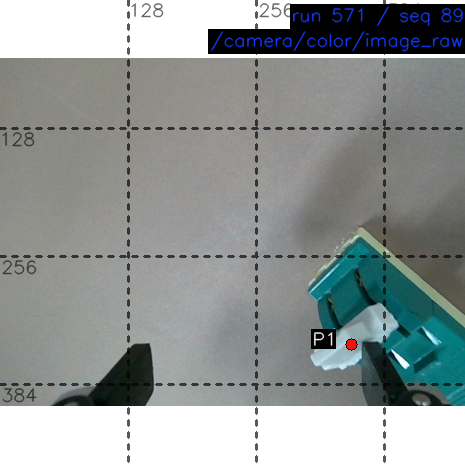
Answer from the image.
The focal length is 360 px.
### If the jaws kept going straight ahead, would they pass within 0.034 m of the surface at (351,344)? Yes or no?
no

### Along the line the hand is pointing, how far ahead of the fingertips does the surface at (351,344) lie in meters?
~0.006 m

